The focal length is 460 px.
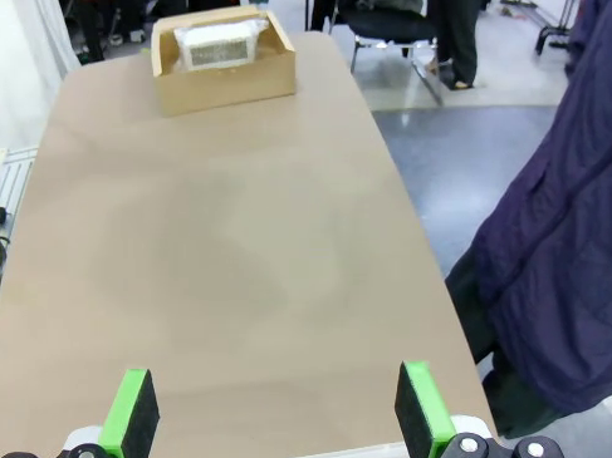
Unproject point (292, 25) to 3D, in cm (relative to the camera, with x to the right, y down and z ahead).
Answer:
(-7.1, -130.6, 274.3)

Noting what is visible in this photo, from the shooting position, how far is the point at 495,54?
2.755 meters

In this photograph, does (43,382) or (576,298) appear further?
(576,298)

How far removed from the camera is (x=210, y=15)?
86.7cm

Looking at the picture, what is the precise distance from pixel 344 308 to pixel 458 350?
0.144 metres

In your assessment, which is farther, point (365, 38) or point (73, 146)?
point (365, 38)

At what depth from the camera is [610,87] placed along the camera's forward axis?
0.408 m

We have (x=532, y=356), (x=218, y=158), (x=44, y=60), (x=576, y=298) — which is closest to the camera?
(x=576, y=298)

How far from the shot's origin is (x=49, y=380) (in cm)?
45.9

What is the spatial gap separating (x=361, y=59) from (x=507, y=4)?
1.831 m

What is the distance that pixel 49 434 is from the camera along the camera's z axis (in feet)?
1.372

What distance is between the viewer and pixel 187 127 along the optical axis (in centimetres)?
74.8

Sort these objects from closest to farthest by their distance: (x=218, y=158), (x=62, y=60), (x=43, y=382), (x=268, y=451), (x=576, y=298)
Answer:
1. (x=268, y=451)
2. (x=43, y=382)
3. (x=576, y=298)
4. (x=218, y=158)
5. (x=62, y=60)

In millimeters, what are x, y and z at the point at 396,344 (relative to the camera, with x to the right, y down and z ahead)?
(105, 131, 505)

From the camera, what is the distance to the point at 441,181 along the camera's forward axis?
1965 mm

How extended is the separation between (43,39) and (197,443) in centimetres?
200.0

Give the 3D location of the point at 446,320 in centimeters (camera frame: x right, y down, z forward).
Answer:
(17.0, 10.8, 52.4)

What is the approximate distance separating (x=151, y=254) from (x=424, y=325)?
0.358 metres

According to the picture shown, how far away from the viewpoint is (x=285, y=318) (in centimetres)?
52.6

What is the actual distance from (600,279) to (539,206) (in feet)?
0.435

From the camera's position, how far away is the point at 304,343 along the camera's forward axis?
1.657ft

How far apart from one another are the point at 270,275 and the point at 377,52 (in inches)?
95.62

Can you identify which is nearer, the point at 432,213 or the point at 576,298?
the point at 576,298
